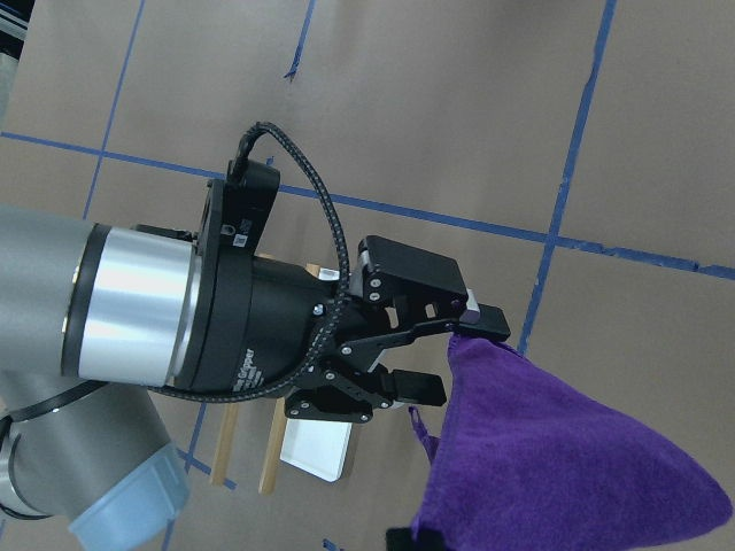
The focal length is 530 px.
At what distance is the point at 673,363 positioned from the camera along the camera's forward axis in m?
0.469

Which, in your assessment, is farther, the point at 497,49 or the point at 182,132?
the point at 182,132

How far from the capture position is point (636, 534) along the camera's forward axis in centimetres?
20.4

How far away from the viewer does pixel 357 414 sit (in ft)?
1.135

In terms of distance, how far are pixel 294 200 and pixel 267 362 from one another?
0.458 meters

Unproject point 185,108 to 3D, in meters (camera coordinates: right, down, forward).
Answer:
(-0.296, -0.267, 0.856)

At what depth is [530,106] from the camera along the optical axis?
56.7cm

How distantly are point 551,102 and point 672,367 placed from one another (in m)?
0.287

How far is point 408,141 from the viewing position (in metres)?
0.638

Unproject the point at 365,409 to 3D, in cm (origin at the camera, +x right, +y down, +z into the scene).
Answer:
(-0.2, 8.8, 34.6)

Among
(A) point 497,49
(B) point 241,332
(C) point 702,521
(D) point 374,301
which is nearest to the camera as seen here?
(C) point 702,521

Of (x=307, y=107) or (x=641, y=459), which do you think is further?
(x=307, y=107)

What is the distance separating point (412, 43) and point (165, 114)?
0.452 meters

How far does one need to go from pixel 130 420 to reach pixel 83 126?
861mm

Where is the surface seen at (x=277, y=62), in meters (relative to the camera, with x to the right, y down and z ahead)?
(-0.132, -0.305, 0.766)

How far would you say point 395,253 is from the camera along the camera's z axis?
0.991 ft

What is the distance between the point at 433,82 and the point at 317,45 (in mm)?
198

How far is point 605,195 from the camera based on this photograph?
0.516 meters

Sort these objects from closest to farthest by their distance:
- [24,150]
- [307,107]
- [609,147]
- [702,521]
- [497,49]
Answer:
[702,521]
[609,147]
[497,49]
[307,107]
[24,150]

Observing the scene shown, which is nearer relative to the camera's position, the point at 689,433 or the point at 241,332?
the point at 241,332

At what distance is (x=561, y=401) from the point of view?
0.251m

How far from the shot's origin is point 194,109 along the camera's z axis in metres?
0.844

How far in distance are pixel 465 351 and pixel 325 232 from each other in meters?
0.403
